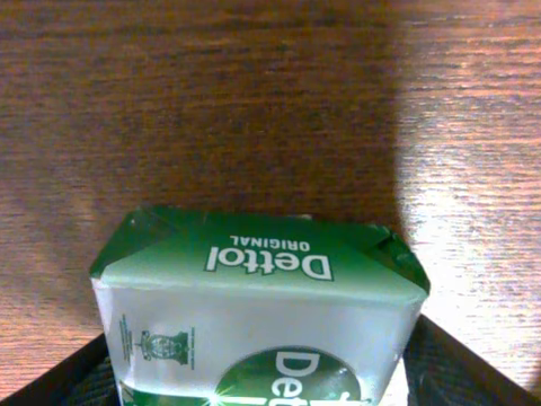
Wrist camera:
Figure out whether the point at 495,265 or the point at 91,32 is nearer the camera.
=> Between the point at 91,32 and the point at 495,265, the one more in the foreground is the point at 91,32.
